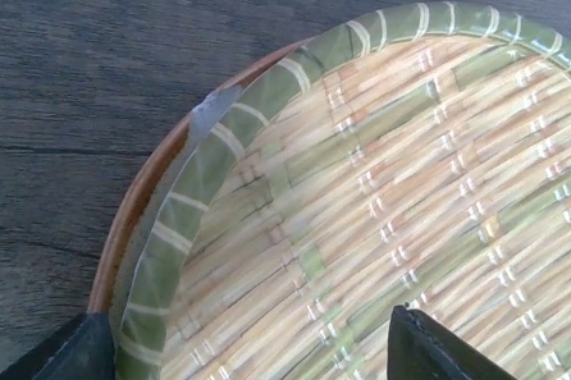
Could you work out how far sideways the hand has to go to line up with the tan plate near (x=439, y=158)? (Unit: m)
right: 0.049 meters
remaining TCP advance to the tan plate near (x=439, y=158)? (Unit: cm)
4.6 centimeters
